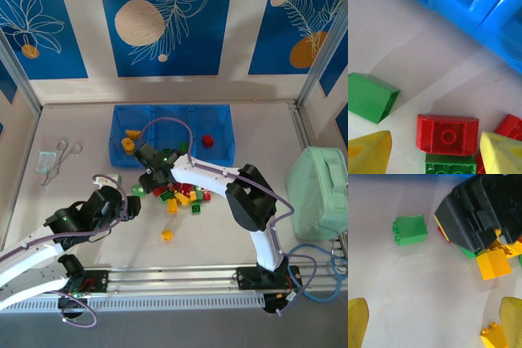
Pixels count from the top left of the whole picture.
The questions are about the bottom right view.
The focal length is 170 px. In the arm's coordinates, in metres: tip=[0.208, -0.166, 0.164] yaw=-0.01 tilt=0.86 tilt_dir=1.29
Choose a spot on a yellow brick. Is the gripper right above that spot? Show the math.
Yellow brick: at (493, 335)
Going straight down, the gripper lands at: (400, 308)
Gap right in the picture: about 0.124 m
Gap up in the picture: about -0.036 m
Picture right, in the arm's axes = (cos(yaw), sin(yaw)) = (cos(-0.01), sin(-0.01)) = (1.000, -0.010)
Picture up, in the arm's axes = (-sin(yaw), cos(yaw)) = (0.010, 1.000)
Move = gap right * picture right + gap up * picture up = 0.124 * (1.000, -0.010) + (-0.036) * (0.010, 1.000) = (0.124, -0.037) m
Target = tip + move = (0.208, -0.166) + (0.124, -0.037) = (0.332, -0.203) m
Distance to move = sqrt(0.124^2 + (-0.037)^2) = 0.129 m
Lined up (within 0.02 m)? 0.129 >= 0.02, so no
